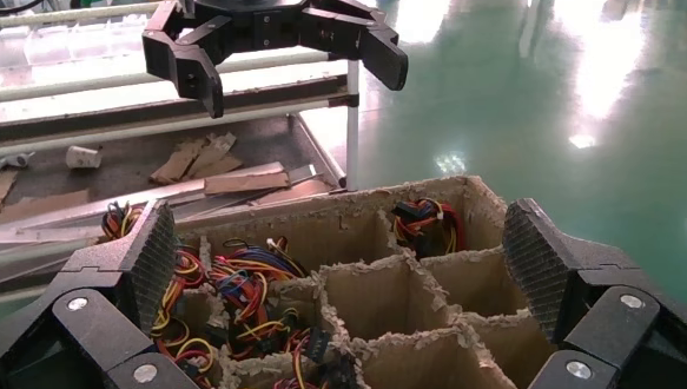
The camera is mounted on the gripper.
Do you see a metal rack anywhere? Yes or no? yes
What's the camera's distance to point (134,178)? The depth is 153.7 centimetres.
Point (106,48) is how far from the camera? It's roughly 133.2 centimetres from the lens.
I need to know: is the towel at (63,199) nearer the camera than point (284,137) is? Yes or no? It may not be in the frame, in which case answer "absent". absent
